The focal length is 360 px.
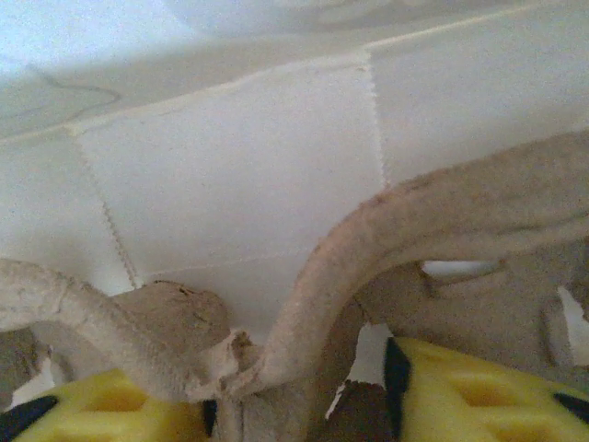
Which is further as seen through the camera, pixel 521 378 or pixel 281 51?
pixel 281 51

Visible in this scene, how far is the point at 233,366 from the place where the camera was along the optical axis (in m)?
0.069

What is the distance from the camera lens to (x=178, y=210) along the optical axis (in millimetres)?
102

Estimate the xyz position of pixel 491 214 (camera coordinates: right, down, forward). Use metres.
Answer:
(0.039, -0.002, 0.072)

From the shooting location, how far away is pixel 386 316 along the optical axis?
9.4cm

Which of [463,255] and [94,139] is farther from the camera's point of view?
[94,139]

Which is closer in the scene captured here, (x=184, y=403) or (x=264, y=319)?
(x=184, y=403)

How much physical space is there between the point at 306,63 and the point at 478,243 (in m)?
0.058

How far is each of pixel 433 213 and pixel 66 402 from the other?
0.074 metres

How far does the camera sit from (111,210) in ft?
0.342

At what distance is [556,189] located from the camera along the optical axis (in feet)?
0.234

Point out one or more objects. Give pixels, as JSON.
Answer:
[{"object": "pulp cup tray", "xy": [460, 197]}]

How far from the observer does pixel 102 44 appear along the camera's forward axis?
0.093m

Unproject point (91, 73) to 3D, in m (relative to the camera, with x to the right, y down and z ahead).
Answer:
(-0.054, -0.040, 0.095)

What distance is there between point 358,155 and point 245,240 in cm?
3.9

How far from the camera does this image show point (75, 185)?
0.341 feet

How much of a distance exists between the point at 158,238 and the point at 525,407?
0.093 m

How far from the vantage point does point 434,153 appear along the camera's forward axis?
3.73 inches
